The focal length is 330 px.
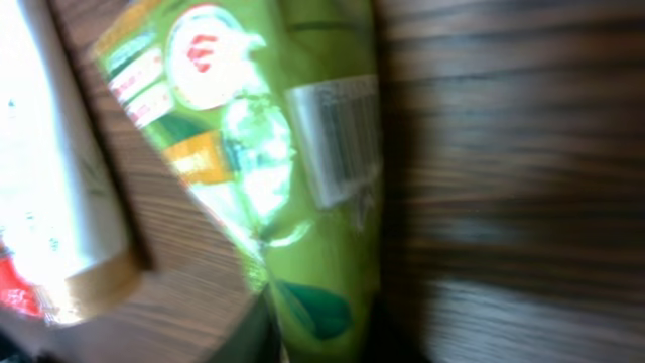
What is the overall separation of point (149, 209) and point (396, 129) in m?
0.139

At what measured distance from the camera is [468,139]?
0.078m

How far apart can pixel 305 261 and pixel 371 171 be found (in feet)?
0.083

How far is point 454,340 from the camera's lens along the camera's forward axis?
10.0 cm

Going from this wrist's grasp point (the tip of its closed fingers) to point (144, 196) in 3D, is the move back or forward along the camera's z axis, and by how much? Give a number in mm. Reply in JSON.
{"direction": "forward", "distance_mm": 72}

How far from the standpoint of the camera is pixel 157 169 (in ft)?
0.499

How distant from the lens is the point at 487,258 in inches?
3.36

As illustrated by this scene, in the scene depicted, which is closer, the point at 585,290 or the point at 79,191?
the point at 585,290

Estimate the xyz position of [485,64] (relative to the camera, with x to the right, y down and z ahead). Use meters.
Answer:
(0.036, -0.025, 0.071)

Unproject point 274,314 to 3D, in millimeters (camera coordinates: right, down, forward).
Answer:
(-10, 30, 72)

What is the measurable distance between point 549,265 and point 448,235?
24 mm

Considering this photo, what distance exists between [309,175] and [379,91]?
33 mm

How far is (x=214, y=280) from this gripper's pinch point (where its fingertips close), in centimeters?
8.5

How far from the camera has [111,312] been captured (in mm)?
259

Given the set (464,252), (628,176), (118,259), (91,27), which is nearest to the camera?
(628,176)

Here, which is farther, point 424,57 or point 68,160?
point 68,160

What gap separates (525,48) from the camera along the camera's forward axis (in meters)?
0.066

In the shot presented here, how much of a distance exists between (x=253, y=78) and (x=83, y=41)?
13.2cm

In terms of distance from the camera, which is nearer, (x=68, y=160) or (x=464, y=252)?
(x=464, y=252)

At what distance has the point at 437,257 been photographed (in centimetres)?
9.3

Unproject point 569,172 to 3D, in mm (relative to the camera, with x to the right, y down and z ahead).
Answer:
(54, -2, 69)

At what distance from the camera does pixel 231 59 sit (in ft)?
0.225

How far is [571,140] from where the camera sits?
6.7 cm

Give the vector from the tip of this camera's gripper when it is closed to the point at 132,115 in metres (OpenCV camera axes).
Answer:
(-0.085, -0.064, 0.053)

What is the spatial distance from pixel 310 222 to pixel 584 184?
0.192 feet

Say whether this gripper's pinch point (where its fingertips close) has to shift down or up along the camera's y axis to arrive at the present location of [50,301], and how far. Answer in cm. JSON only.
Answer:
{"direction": "down", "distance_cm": 2.7}

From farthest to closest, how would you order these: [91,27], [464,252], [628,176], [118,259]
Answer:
1. [118,259]
2. [91,27]
3. [464,252]
4. [628,176]
